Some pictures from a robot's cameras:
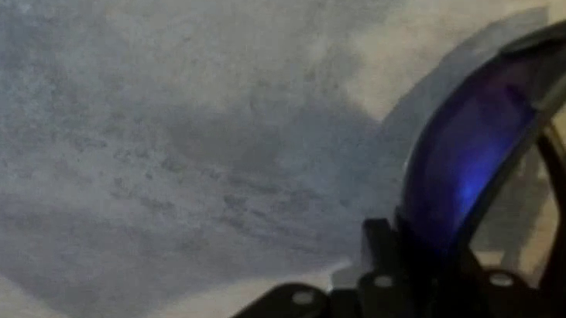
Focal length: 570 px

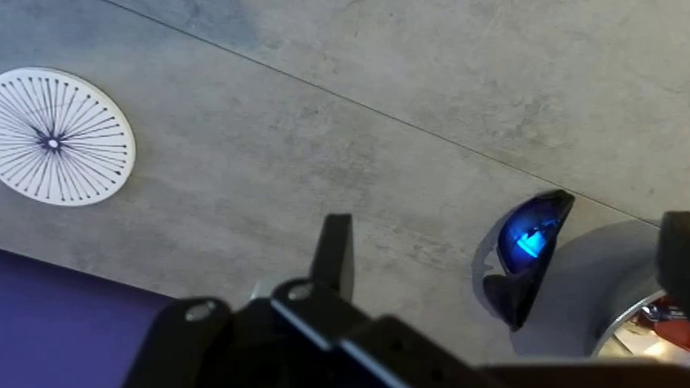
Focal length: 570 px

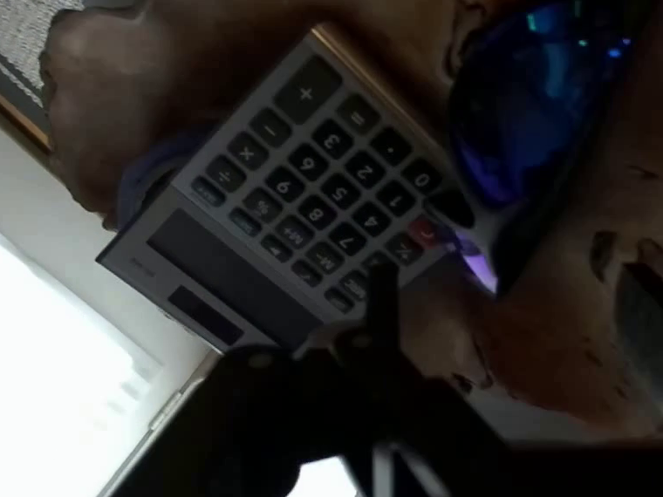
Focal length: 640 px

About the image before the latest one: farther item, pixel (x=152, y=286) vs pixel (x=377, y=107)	pixel (x=152, y=286)
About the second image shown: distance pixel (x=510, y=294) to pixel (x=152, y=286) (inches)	12
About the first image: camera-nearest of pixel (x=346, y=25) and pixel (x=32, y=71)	pixel (x=346, y=25)
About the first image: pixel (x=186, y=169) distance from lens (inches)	7
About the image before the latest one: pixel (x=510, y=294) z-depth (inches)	17
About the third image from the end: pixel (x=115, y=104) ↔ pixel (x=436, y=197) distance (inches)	4
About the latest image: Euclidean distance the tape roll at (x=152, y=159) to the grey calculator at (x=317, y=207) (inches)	3
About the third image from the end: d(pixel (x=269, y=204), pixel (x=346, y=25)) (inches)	3
